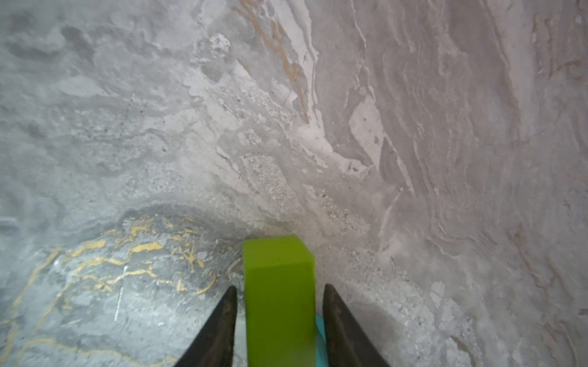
Q1. Please tell me the depth of the marble table at pixel x=413, y=127 as seen from the camera. Report lengths in centimeters.
A1. 12.2 centimetres

Q2. Please tell me the depth of point x=352, y=131 as seen from the camera. Report lengths in centimeters.
A2. 11.5 centimetres

Q3. Please tell me the depth of point x=390, y=136 as seen from the camera. Report lengths in centimeters.
A3. 11.9 centimetres

Q4. Please tell me the depth of point x=439, y=229 as seen from the camera. Report lengths in centimeters.
A4. 13.1 centimetres

Q5. Please tell me the depth of point x=62, y=267 as seen from the camera. Report lengths in centimeters.
A5. 9.4 centimetres

Q6. Please tell me the depth of point x=124, y=304 as seen from the camera. Report lengths in centimeters.
A6. 10.0 centimetres

Q7. What is the distance between the camera and point x=455, y=314 (centimeters)?
A7. 13.8 centimetres

